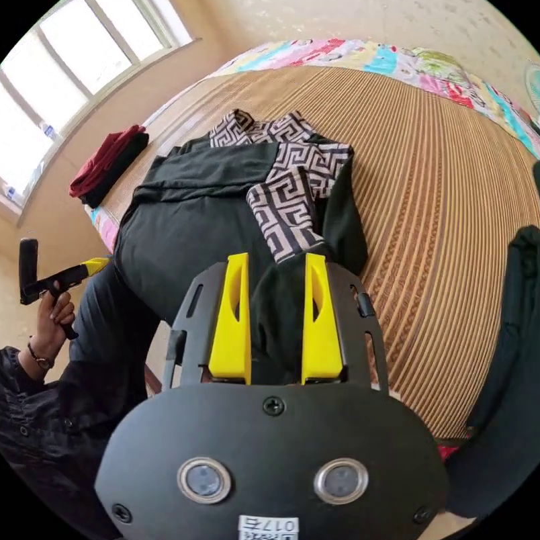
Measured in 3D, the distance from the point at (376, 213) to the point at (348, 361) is 9.4 in.
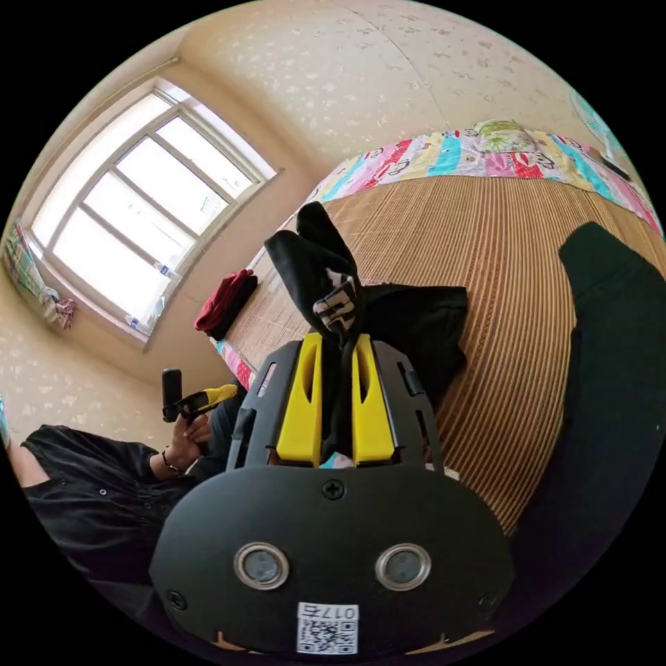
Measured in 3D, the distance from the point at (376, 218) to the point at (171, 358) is 69.0 in.
